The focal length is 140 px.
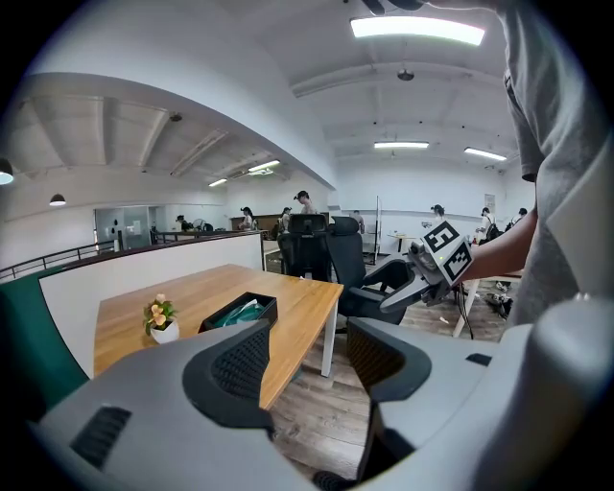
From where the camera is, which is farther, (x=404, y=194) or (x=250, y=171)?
(x=250, y=171)

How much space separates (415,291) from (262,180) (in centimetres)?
626.4

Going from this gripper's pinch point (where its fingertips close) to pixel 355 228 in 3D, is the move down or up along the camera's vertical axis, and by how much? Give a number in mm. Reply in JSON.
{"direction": "up", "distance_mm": 222}

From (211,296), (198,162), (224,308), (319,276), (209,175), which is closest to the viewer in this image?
(224,308)

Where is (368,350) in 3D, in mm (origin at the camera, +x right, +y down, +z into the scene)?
(43, 71, 81)

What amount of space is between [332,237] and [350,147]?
161.49 inches

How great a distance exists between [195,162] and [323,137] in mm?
4673

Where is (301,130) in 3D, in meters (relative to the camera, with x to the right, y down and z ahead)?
(-0.083, -2.187, 2.299)

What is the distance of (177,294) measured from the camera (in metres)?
0.608

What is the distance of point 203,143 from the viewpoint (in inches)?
126.49

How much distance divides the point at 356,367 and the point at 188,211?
273.28 inches

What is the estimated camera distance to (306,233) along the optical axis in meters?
1.208

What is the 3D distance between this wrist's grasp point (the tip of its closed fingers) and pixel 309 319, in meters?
0.445

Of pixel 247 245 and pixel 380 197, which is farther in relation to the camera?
pixel 380 197

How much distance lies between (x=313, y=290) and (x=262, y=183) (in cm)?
580.5

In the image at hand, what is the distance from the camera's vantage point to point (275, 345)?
0.372m

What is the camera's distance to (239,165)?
4.838 metres

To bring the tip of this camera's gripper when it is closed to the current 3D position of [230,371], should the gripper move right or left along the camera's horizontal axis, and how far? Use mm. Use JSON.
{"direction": "left", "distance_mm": 51}

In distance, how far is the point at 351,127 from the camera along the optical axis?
111.04 inches

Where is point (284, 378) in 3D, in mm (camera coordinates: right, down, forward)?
(-51, 311, 267)

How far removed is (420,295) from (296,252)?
1133 millimetres

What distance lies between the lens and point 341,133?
3.162m

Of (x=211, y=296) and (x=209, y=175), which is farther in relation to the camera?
(x=209, y=175)

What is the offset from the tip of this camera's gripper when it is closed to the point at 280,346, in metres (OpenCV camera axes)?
(-0.082, 0.240, 0.258)

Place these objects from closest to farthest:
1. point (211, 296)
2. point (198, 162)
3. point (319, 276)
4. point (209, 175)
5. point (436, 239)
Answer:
point (436, 239) → point (211, 296) → point (319, 276) → point (198, 162) → point (209, 175)

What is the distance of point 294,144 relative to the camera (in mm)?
2138

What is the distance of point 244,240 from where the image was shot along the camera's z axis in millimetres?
1399
